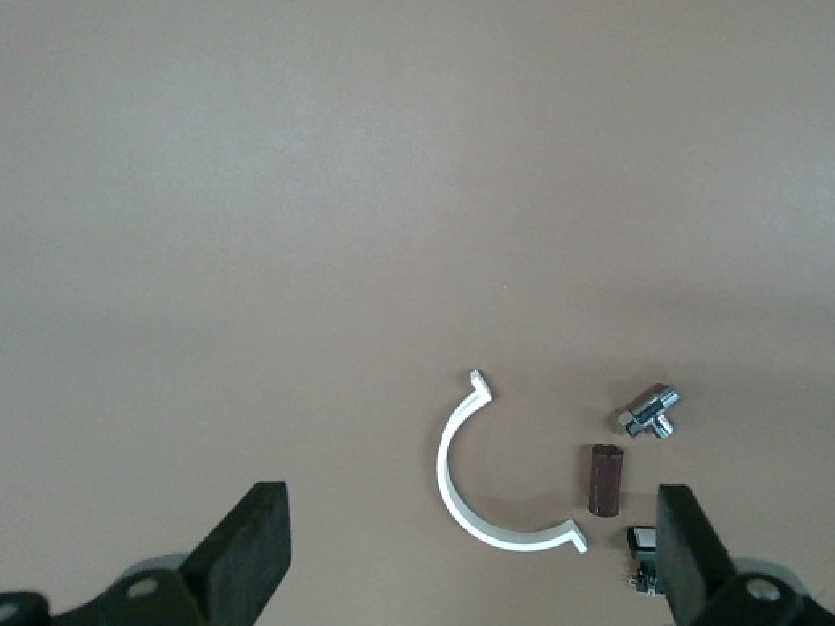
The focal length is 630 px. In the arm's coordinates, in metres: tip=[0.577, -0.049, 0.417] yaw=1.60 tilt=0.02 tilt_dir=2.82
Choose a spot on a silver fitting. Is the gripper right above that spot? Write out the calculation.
Silver fitting: at (644, 414)
Going straight down, the gripper lands at: (498, 319)
Error right in the picture: about 0.133 m
Error up in the picture: about -0.090 m
Picture right, in the arm's axes = (cos(yaw), sin(yaw)) = (cos(1.60), sin(1.60)) = (-0.029, 1.000)
Picture up, in the arm's axes = (-sin(yaw), cos(yaw)) = (-1.000, -0.029)
Move = error right * picture right + error up * picture up = 0.133 * (-0.029, 1.000) + (-0.090) * (-1.000, -0.029) = (0.086, 0.136) m
Target = tip + move = (0.577, -0.049) + (0.086, 0.136) = (0.663, 0.087) m
Distance to move = sqrt(0.086^2 + 0.136^2) = 0.161 m
Lined up (within 0.02 m)? 0.161 >= 0.02, so no
